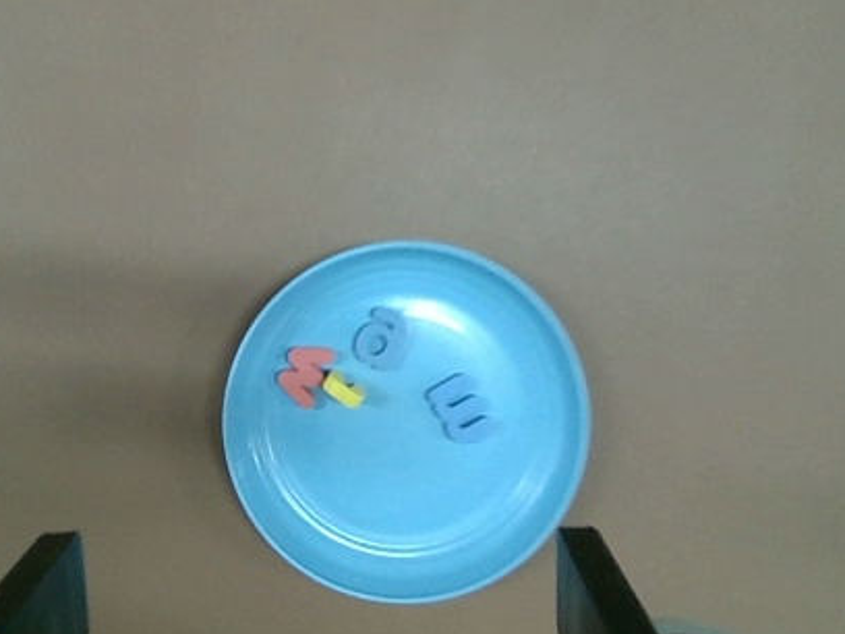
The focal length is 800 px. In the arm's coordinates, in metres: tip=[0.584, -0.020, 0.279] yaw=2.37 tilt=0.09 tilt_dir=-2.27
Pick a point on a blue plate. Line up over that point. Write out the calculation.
Blue plate: at (409, 400)
Where the gripper would land: (355, 342)
Gap right in the image ~ 0.030 m
Gap up in the image ~ -0.034 m
Image right, in the arm's axes = (cos(yaw), sin(yaw)) = (cos(2.37), sin(2.37)) = (-0.717, 0.697)
Image up, in the arm's axes = (-sin(yaw), cos(yaw)) = (-0.697, -0.717)
Move = gap right * image right + gap up * image up = 0.030 * (-0.717, 0.697) + (-0.034) * (-0.697, -0.717) = (0.002, 0.045) m
New position = tip + move = (0.584, -0.020) + (0.002, 0.045) = (0.586, 0.025) m
Length of the move = sqrt(0.002**2 + 0.045**2) = 0.045 m
Already lined up (within 0.02 m)? 0.045 >= 0.02, so no
